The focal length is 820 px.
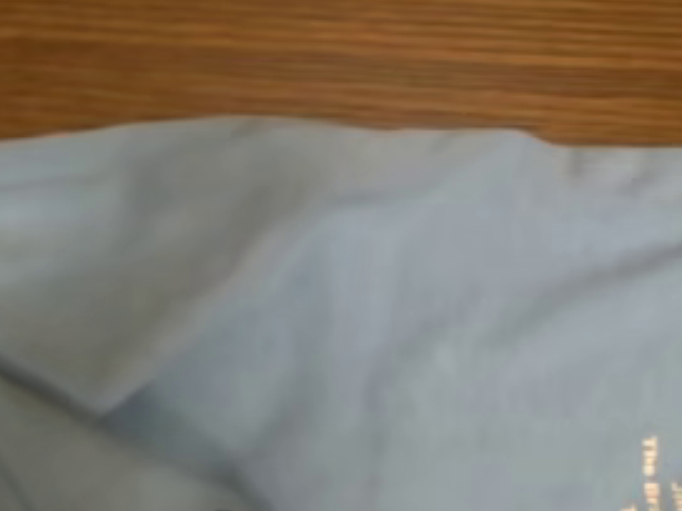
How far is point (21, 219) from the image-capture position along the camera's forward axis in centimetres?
23.0

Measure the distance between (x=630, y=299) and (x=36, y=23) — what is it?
197mm

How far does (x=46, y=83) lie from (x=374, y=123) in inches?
3.74

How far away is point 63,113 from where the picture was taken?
0.236 metres

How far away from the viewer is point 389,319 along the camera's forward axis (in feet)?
0.791

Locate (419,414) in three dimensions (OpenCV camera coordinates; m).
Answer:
(0.024, 0.047, 0.238)

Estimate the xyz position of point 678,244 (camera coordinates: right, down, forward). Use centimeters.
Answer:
(11.0, -0.4, 25.9)

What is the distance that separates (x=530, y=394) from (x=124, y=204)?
0.132m

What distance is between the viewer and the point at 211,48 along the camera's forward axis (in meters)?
0.246

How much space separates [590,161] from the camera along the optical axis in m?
0.259

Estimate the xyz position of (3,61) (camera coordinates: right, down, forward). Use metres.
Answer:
(-0.094, -0.055, 0.236)

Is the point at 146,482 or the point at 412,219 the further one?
the point at 412,219

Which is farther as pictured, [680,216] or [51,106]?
[680,216]

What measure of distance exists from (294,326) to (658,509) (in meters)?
0.126

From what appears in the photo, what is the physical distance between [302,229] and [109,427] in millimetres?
77

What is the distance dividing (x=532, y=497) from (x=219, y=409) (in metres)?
0.096

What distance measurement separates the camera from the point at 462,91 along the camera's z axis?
0.256 m

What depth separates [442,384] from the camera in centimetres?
24.0

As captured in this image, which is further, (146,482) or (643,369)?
(643,369)

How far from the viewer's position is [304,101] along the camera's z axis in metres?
0.247

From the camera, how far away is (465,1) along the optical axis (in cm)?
26.1
